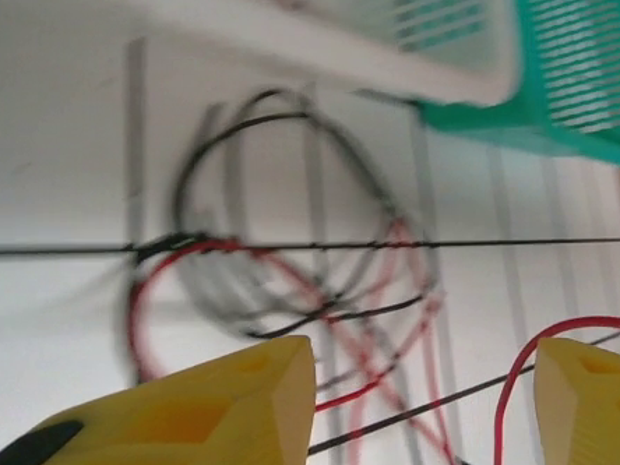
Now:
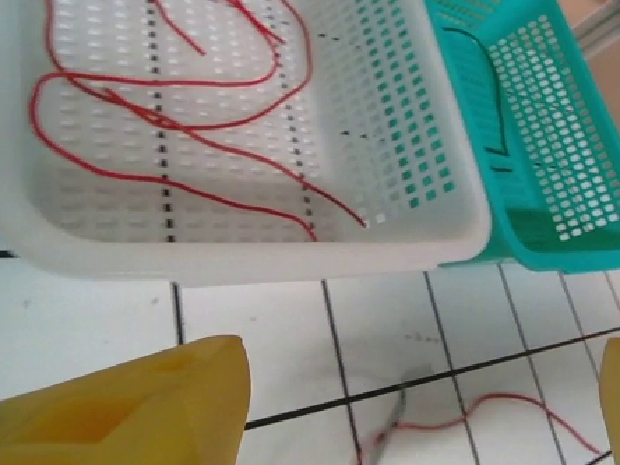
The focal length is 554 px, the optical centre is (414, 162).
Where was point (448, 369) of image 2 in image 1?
[428, 240]
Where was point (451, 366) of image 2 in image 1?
[431, 238]
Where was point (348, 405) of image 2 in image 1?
[318, 251]
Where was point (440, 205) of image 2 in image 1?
[460, 47]
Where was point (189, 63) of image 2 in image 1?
out of view
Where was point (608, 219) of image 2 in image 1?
[612, 123]
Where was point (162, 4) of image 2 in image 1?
out of view
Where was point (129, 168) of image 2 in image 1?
out of view
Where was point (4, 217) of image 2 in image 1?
out of view
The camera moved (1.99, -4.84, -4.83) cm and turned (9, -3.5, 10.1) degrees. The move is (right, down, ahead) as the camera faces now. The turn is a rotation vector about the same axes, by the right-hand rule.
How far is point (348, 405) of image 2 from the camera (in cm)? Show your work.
Match in image 1: (318, 251)
Lens distortion: small
Corrected for the turn = (318, 251) rotated by (-9, 3.5, -10.1) degrees = (375, 355)
Shift in y = 355 - 405 = -50 px
Pixels from centre = 355 - 162 = 193 px
Depth = (focal length × move down - pixels from centre × move ahead) / shift = (554 × (-4.84) - 193 × (-4.83)) / (-50) = (-2681.36 - (-932.19)) / (-50) = -1749.17 / (-50) = 35.0 cm
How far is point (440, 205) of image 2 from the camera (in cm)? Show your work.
Match in image 1: (460, 47)
Lens distortion: small
Corrected for the turn = (460, 47) rotated by (-9, 3.5, -10.1) degrees = (480, 126)
Shift in y = 126 - 205 = -79 px
Pixels from centre = 126 - 162 = -36 px
Depth = (focal length × move down - pixels from centre × move ahead) / shift = (554 × (-4.84) - (-36) × (-4.83)) / (-79) = (-2681.36 - 173.88) / (-79) = -2855.24 / (-79) = 36.1 cm
